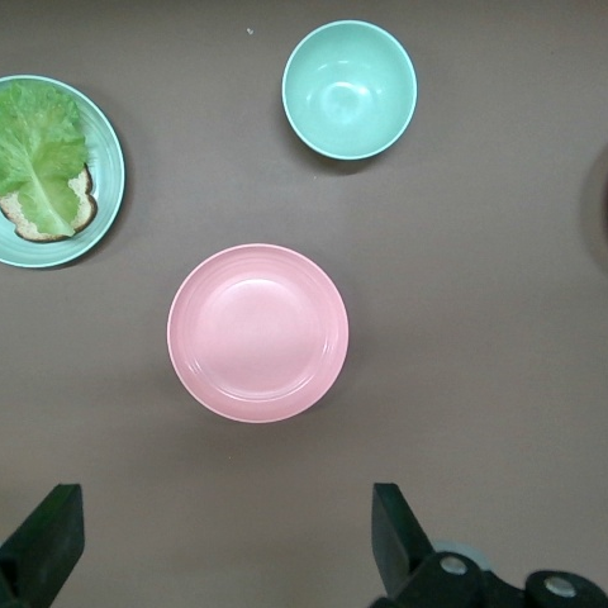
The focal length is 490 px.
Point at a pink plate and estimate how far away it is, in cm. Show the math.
Location: (257, 317)
Edge pixels: (167, 333), (347, 333)
Apparent span = 347 - 167 = 180 px
Physical span: about 19.7 cm
Distance = focal length * physical span / apparent span = 490 * 19.7 / 180 = 53.6 cm
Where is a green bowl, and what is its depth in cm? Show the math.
Location: (350, 76)
Edge pixels: (283, 89), (416, 89)
Apparent span = 416 - 283 = 133 px
Physical span: about 13.3 cm
Distance = focal length * physical span / apparent span = 490 * 13.3 / 133 = 49.0 cm
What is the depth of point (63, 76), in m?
0.529
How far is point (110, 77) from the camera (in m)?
0.530
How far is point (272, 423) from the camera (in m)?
0.572
